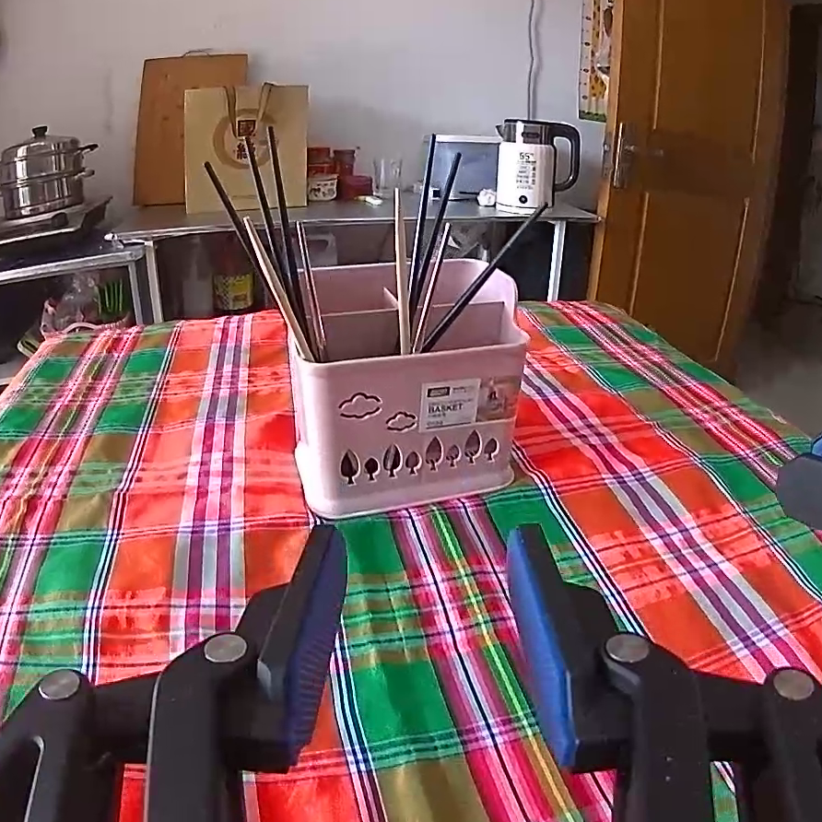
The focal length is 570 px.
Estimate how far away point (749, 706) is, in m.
0.07
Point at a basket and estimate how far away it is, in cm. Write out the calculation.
Pixel: (393, 432)
Endpoints: (293, 394), (520, 381)
Size in the image = √((520 - 293)² + (394 - 381)²) = 227 px
Physical size ≈ 14.3 cm
Distance from the camera = focal length × physical size / size in the image = 570 × 14.3 / 227 = 35.9 cm
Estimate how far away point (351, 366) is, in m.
0.32
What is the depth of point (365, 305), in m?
0.40
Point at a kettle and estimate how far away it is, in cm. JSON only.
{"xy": [527, 187], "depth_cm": 129.8}
